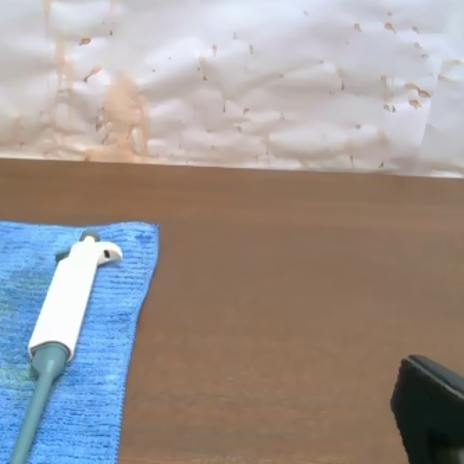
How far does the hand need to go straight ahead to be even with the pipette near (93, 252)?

26.1 centimetres.

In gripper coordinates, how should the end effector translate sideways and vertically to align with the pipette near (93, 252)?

Left: 8.0 centimetres / down: 12.7 centimetres.

